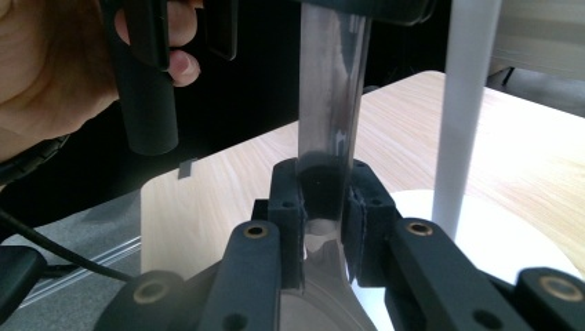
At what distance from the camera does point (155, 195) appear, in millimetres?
Approx. 471 millimetres

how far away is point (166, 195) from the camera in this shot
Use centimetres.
Approx. 46.6 centimetres

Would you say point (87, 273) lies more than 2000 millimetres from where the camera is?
Nope

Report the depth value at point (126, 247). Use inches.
Approx. 54.0 inches

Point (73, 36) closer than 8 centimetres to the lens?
Nope

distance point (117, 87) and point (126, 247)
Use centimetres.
Approx. 145.7 centimetres

